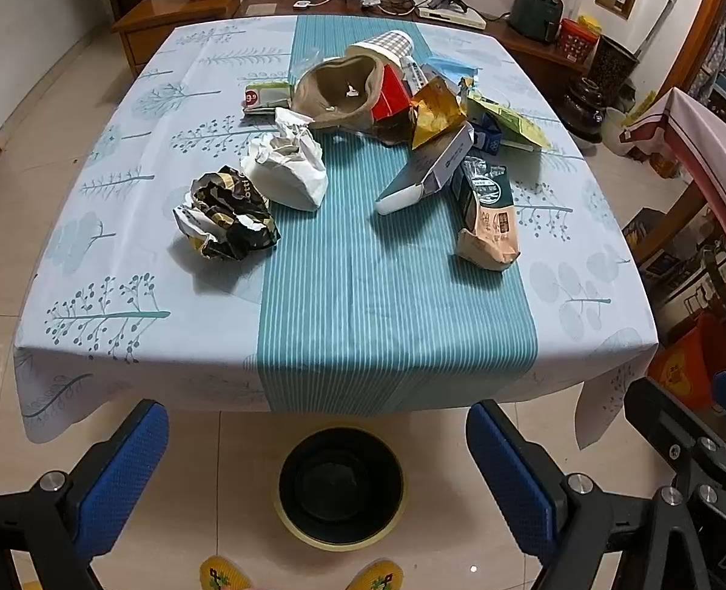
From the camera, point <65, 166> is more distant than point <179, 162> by 32.7 inches.
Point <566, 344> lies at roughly 11.8 inches from the camera.
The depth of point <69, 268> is 10.6 inches.
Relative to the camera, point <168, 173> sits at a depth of 13.1 inches.
